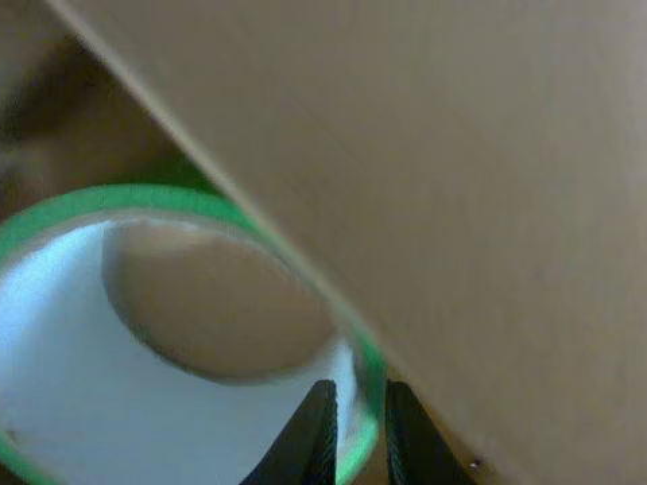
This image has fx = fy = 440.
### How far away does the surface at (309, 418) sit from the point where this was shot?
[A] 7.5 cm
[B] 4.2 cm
[A]

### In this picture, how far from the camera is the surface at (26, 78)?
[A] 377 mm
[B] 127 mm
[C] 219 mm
[B]

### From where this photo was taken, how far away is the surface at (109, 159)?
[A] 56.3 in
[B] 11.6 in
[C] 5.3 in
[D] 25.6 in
[C]

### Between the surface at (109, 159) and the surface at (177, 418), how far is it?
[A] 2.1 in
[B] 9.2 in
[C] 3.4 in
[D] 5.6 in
[C]

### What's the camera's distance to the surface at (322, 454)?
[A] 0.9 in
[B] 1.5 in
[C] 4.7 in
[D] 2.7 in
[D]

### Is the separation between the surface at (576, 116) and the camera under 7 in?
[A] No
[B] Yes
[B]

